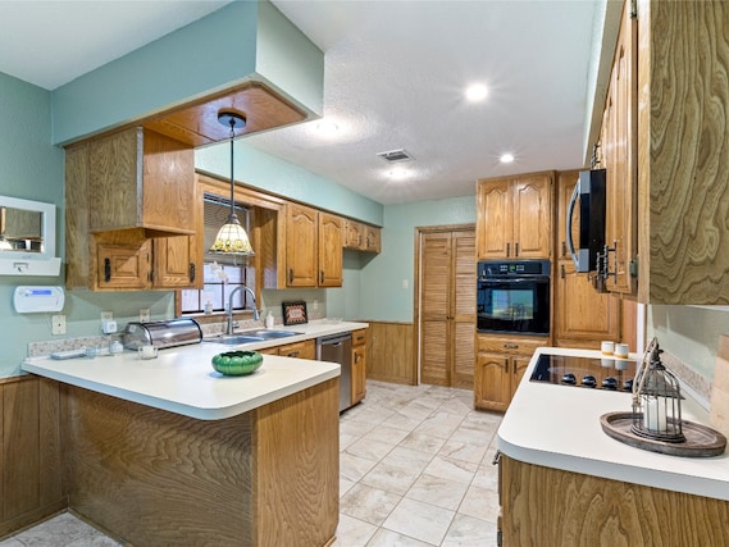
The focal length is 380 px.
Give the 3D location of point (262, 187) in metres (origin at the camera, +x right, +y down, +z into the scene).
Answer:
(-0.88, -0.74, 3.24)

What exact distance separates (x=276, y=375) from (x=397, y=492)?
129 cm

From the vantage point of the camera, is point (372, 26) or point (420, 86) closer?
point (372, 26)

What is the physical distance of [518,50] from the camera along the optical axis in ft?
5.88

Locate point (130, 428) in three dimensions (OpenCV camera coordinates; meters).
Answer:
(-1.19, 0.79, 1.92)

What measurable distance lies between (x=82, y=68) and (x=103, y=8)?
65 cm

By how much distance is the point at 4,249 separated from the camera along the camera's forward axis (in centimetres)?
204

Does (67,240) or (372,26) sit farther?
(67,240)

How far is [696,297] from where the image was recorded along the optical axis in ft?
2.29

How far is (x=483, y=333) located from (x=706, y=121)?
3.38 m

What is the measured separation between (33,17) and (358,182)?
9.53 ft

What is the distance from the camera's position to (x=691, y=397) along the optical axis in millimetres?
1444

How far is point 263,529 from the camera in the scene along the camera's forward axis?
1.53m

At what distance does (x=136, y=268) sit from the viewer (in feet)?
7.96

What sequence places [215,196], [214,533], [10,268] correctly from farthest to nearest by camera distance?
1. [215,196]
2. [10,268]
3. [214,533]

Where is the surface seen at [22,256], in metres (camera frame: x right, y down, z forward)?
(-1.88, -0.09, 2.09)

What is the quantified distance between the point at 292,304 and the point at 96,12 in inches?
112

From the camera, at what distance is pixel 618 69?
3.87 feet

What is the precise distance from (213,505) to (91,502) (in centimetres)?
102

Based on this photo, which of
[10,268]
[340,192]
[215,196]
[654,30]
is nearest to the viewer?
[654,30]

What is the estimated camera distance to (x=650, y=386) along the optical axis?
1076 mm

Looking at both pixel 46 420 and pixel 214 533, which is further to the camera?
pixel 46 420

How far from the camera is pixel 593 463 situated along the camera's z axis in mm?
921
